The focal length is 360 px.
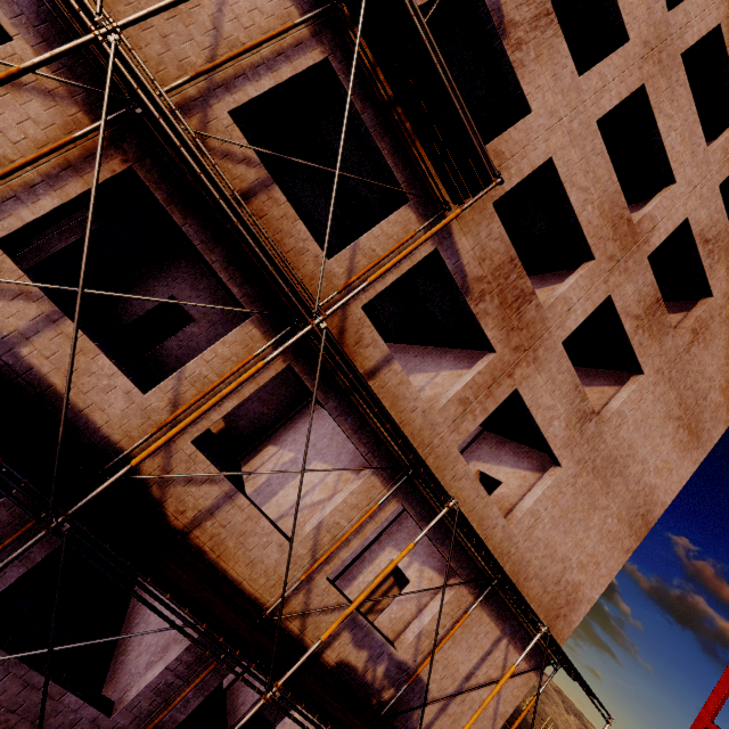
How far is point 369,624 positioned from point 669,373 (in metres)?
11.3

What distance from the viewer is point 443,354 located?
37.5 ft

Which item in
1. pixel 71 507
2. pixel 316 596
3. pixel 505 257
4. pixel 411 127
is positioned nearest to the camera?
pixel 71 507

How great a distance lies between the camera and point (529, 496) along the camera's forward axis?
32.3ft

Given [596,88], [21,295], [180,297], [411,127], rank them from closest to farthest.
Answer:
[21,295] < [411,127] < [596,88] < [180,297]

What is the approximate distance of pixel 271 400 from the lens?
48.5ft

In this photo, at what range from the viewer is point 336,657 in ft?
25.8

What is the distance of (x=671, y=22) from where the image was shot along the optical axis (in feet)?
32.7

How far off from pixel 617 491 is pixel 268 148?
14280 millimetres

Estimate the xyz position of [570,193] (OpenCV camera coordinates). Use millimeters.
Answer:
(5160, -4303, 9148)

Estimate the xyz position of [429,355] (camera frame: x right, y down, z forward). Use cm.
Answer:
(215, -28, 1198)

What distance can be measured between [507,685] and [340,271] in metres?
11.7

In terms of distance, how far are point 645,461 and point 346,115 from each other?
41.5 ft

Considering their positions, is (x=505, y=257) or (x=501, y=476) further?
(x=501, y=476)

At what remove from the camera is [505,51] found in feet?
26.6

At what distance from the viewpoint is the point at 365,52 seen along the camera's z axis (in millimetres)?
6668

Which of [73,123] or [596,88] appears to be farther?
[596,88]

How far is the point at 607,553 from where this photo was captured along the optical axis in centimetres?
1099

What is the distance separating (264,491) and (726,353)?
1594 cm

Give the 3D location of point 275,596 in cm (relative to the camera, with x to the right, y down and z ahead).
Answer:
(-177, 459, 722)

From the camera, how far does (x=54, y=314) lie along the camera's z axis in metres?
5.52

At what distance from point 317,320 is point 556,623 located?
11.4 metres

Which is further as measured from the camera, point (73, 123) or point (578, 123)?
point (578, 123)
